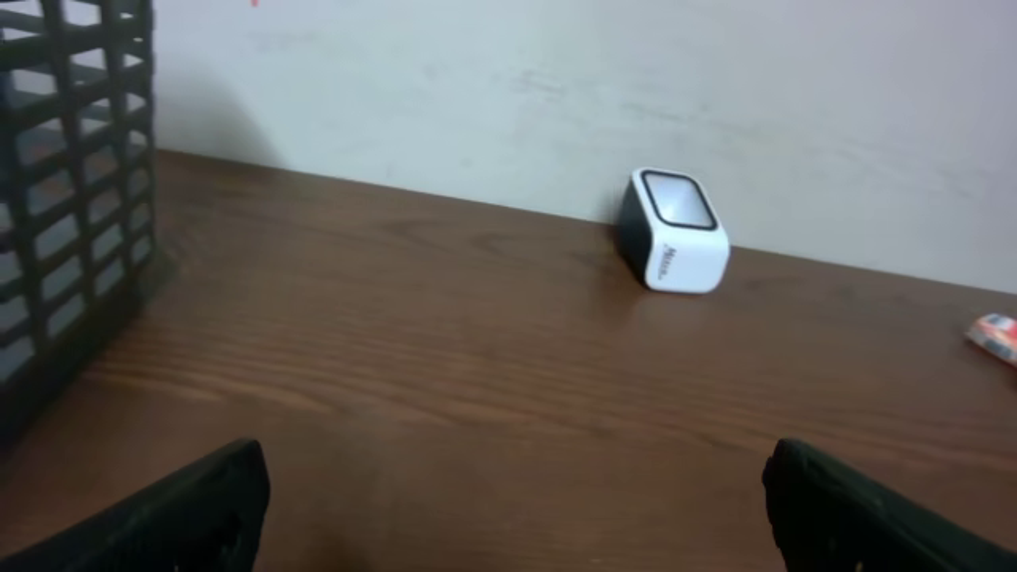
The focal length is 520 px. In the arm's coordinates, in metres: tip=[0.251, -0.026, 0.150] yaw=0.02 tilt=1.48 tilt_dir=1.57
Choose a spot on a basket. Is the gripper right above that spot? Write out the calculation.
Basket: at (75, 45)
Spot straight below the gripper: below the picture
Error right in the picture: about -0.193 m
Error up in the picture: about 0.174 m
Picture right, in the arm's axes = (cos(yaw), sin(yaw)) = (cos(0.02), sin(0.02)) = (1.000, 0.020)
Picture up, in the arm's axes = (-sin(yaw), cos(yaw)) = (-0.020, 1.000)
Move = error right * picture right + error up * picture up = -0.193 * (1.000, 0.020) + 0.174 * (-0.020, 1.000) = (-0.196, 0.170) m
Target = tip + move = (0.251, -0.026) + (-0.196, 0.170) = (0.055, 0.144) m
Distance to move = sqrt((-0.196)^2 + 0.170^2) = 0.259 m
Lined up (within 0.02 m)? 0.259 >= 0.02, so no
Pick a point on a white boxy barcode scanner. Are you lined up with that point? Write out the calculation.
White boxy barcode scanner: at (672, 237)
Spot straight below the gripper: below the picture
Error right in the picture: about 0.176 m
Error up in the picture: about 0.373 m
Picture right, in the arm's axes = (cos(yaw), sin(yaw)) = (cos(0.02), sin(0.02)) = (1.000, 0.020)
Picture up, in the arm's axes = (-sin(yaw), cos(yaw)) = (-0.020, 1.000)
Move = error right * picture right + error up * picture up = 0.176 * (1.000, 0.020) + 0.373 * (-0.020, 1.000) = (0.169, 0.377) m
Target = tip + move = (0.251, -0.026) + (0.169, 0.377) = (0.420, 0.351) m
Distance to move = sqrt(0.169^2 + 0.377^2) = 0.413 m
Lined up (within 0.02 m)? 0.413 >= 0.02, so no
